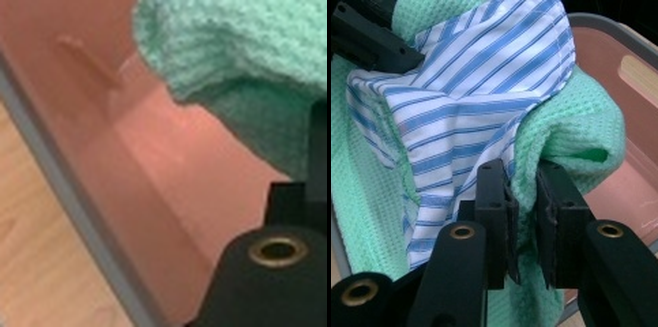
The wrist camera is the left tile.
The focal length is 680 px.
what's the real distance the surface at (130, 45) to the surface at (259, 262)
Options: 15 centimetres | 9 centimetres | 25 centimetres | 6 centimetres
25 centimetres
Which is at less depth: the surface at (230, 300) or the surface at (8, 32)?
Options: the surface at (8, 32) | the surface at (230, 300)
the surface at (230, 300)
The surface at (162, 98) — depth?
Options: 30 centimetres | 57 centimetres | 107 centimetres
30 centimetres
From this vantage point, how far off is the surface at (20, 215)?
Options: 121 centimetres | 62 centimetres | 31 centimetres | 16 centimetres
31 centimetres
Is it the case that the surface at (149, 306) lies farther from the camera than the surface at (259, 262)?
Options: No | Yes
Yes
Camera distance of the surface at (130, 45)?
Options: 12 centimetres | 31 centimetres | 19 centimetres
31 centimetres
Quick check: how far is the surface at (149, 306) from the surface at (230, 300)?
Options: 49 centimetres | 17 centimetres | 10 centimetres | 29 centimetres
10 centimetres
